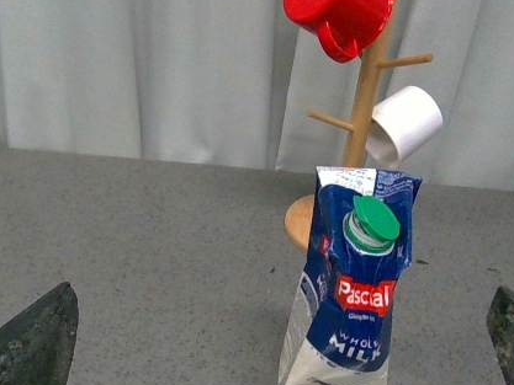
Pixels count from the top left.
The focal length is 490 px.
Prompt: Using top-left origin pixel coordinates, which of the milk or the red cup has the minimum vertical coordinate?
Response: The red cup

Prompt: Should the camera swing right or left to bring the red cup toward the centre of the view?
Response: Right

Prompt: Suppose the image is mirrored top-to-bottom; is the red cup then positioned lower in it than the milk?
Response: Yes

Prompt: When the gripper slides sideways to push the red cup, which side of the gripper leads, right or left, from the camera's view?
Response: Right

